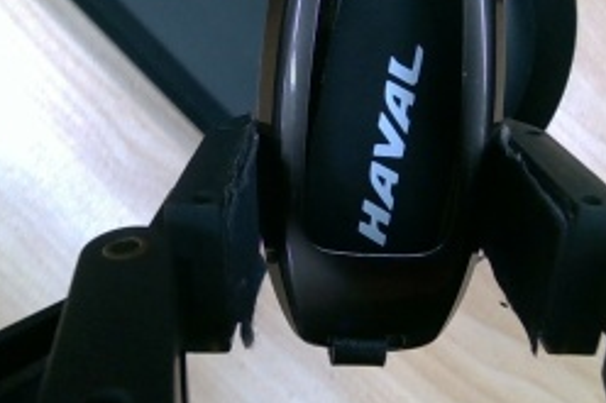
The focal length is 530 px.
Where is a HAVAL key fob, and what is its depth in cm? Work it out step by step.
Position in the image: (382, 59)
Endpoints: (259, 93), (500, 115)
Span in pixels = √((500 − 259)² + (115 − 93)²) = 242 px
Actual span ≈ 3.7 cm
Depth = focal length × actual span ÷ span in pixels = 530 × 3.7 ÷ 242 = 8.1 cm
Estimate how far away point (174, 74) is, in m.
0.22
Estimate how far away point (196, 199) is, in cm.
6.8
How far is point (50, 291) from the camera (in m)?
0.22
